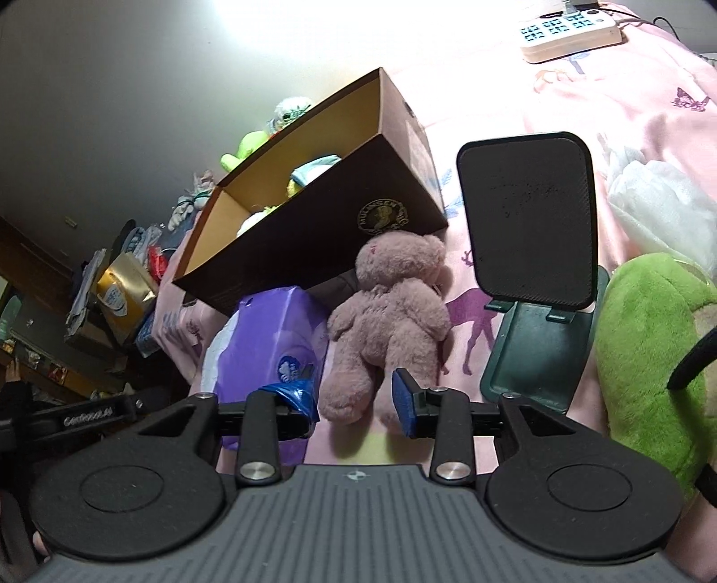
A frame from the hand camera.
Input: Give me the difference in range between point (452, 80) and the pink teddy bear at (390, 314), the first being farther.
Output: 21.0cm
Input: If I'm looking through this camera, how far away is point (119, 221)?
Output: 120.8cm
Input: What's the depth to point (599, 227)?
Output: 19.2cm
